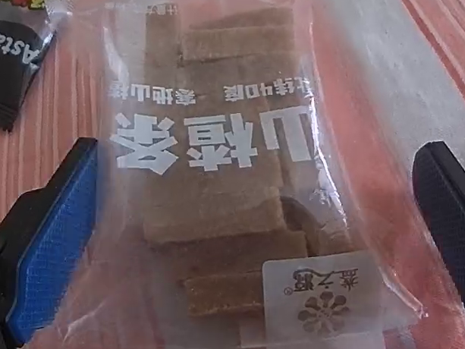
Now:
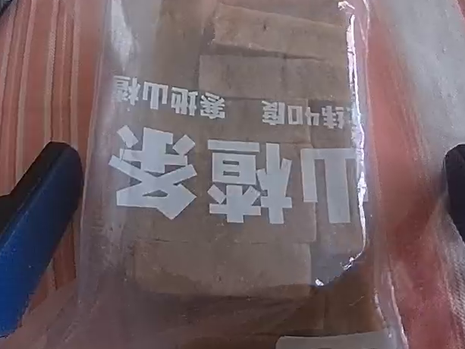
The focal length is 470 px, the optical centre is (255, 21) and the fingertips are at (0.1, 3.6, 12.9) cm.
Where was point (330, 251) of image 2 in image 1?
[298, 186]
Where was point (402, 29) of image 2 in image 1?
[347, 25]
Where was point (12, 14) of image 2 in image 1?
[41, 80]
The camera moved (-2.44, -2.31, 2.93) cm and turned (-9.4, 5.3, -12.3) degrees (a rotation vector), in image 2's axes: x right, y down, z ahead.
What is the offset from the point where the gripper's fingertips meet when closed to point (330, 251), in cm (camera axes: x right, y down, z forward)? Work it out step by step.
Match in image 1: (298, 186)
Lens distortion: too large to triangulate
Depth ≈ 8.8 cm
Right of the camera ≈ 1.6 cm
Down from the camera ≈ 4.7 cm
Offset = (right, down, depth) − fingertips = (1.6, 4.7, 8.8) − (0.1, 3.6, 12.9) = (1.5, 1.1, -4.1) cm
If I closed now, would that point be between the fingertips? maybe
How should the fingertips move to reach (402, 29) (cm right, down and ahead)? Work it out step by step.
Match in image 1: (347, 25)
Lens distortion: small
Corrected for the turn = (347, 25) rotated by (9.4, -5.3, 12.3) degrees = (309, -37)
Disparity in x = 309 − 402 = -93 px
Pixels from centre = 309 − 255 = 54 px
Depth = (focal length × move right − pixels from centre × move ahead) / disparity = (470 × (-2.44) − 54 × 2.93) / (-93) = (-1146.8 − 158.22) / (-93) = -1305.02 / (-93) = 14.0 cm
Right of the camera ≈ 4.6 cm
Down from the camera ≈ 0.3 cm
Offset = (right, down, depth) − fingertips = (4.6, 0.3, 14.0) − (0.1, 3.6, 12.9) = (4.5, -3.3, 1.1) cm
If I closed now, would that point be between the fingertips? no
